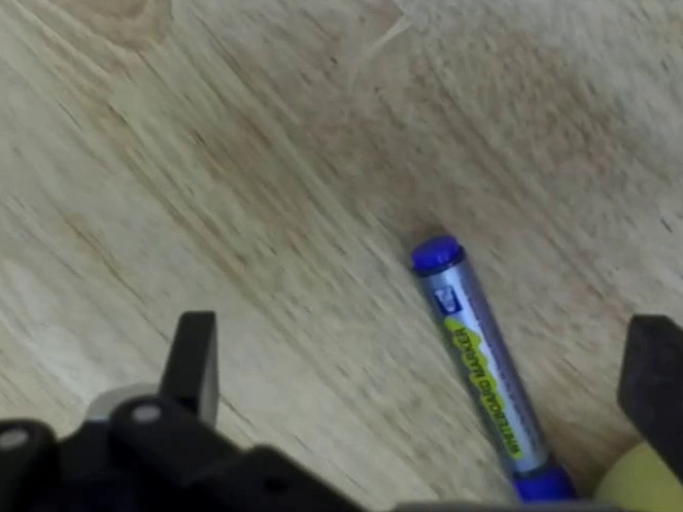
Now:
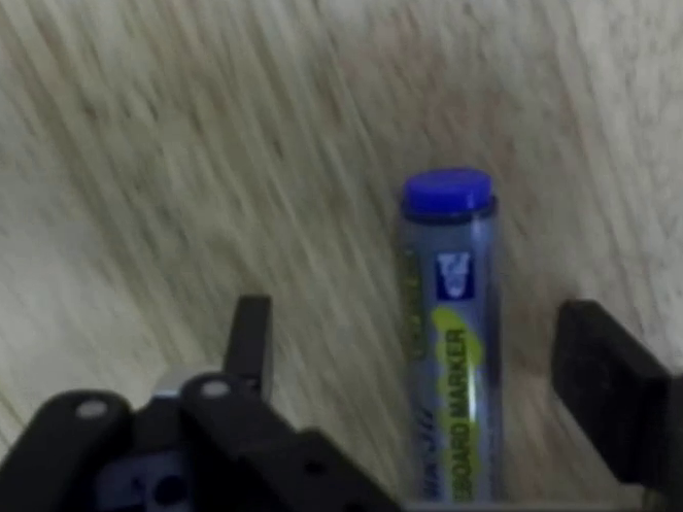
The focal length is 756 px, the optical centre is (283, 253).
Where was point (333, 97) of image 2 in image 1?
[361, 216]
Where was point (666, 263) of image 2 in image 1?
[599, 253]
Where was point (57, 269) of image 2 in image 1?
[248, 341]
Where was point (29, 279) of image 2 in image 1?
[236, 349]
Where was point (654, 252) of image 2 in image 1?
[589, 249]
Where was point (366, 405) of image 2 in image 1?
[441, 379]
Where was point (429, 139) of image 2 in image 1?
[422, 223]
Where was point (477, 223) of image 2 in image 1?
[452, 268]
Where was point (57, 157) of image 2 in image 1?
[231, 284]
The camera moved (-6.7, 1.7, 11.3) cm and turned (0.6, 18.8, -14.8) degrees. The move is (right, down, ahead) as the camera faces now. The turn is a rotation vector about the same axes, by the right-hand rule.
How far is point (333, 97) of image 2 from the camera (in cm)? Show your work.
In image 1: (361, 216)
Lens distortion: small
With the camera's turn undone = (361, 216) rotated by (-0.6, -18.8, 14.8) degrees = (119, 212)
Shift in x = 119 - 333 = -214 px
Pixels from centre = 119 - 283 = -164 px
Depth = (focal length * move right - pixels from centre * move ahead) / shift = (756 * (-6.7) - (-164) * 11.3) / (-214) = (-5065.2 - (-1853.2)) / (-214) = -3212 / (-214) = 15.0 cm
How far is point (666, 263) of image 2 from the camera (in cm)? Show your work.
In image 1: (599, 253)
Lens distortion: small
With the camera's turn undone = (599, 253) rotated by (-0.6, -18.8, 14.8) degrees = (326, 305)
Shift in x = 326 - 666 = -340 px
Pixels from centre = 326 - 283 = 43 px
Depth = (focal length * move right - pixels from centre * move ahead) / shift = (756 * (-6.7) - 43 * 11.3) / (-340) = (-5065.2 - 485.9) / (-340) = -5551.1 / (-340) = 16.3 cm
